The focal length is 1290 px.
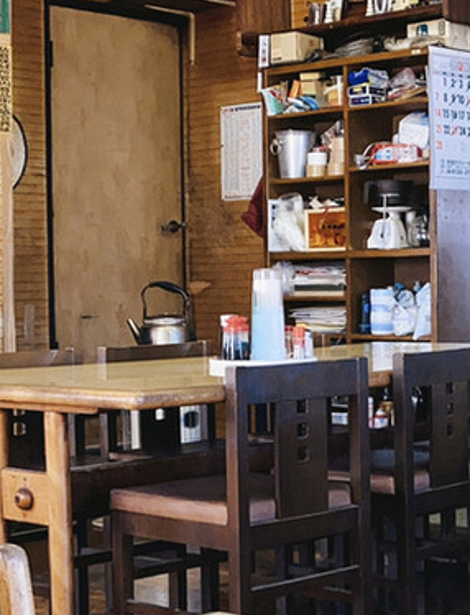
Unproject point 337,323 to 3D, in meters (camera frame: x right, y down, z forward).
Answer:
(0.53, 0.08, 6.61)

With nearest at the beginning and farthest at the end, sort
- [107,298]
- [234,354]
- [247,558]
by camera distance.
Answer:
[247,558], [234,354], [107,298]

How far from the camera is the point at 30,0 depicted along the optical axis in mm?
7097

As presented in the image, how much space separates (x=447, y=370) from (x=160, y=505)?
37.2 inches

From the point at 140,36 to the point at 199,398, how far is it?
197 inches

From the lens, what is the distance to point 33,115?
7126 mm

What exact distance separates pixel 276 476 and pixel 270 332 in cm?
60

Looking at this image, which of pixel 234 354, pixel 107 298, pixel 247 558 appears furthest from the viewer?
pixel 107 298

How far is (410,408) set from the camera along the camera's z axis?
366 cm

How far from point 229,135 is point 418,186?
1731 mm

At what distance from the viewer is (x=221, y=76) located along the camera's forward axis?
7892 mm

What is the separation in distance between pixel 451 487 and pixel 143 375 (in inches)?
38.2

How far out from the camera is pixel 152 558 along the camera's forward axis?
15.7 ft

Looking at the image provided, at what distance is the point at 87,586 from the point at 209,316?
3699 millimetres

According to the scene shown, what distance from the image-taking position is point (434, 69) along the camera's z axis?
602cm

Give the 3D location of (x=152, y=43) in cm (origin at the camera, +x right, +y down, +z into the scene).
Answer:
(-50, -160, 788)

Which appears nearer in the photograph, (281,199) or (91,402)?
(91,402)

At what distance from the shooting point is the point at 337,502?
3.51 m

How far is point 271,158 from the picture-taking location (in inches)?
270

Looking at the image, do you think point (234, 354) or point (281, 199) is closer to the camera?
point (234, 354)

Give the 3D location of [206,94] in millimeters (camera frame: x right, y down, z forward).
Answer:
(-176, -1308, 7974)

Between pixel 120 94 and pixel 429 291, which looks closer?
pixel 429 291

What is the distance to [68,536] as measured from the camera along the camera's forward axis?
11.0 feet
